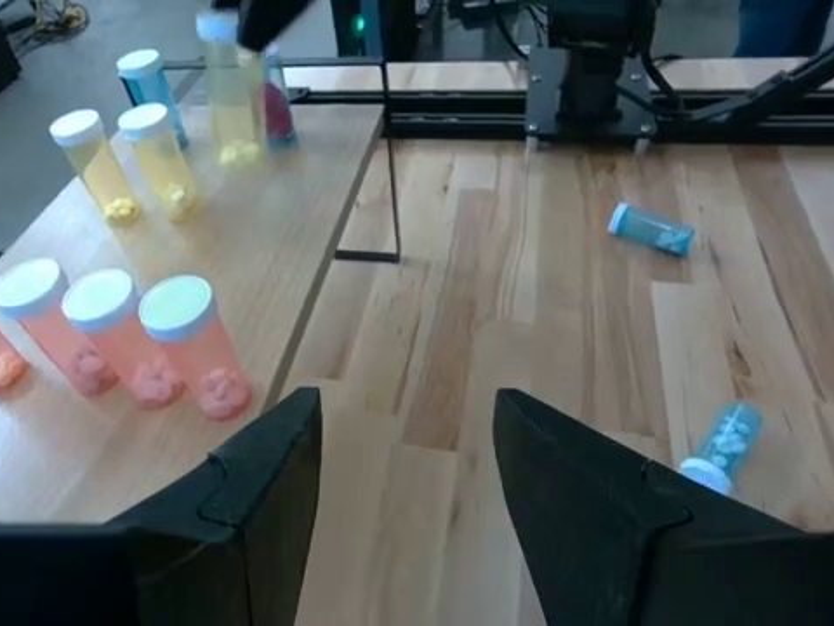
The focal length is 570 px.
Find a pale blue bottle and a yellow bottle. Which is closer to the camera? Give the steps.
Pale blue bottle: pixel (643, 226), depth ~ 46.7 cm
Yellow bottle: pixel (145, 122), depth ~ 29.0 cm
Comparison: 29.0 < 46.7
Closer to the camera: yellow bottle
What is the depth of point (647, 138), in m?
0.55
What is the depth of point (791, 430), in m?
0.35
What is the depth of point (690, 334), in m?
0.41
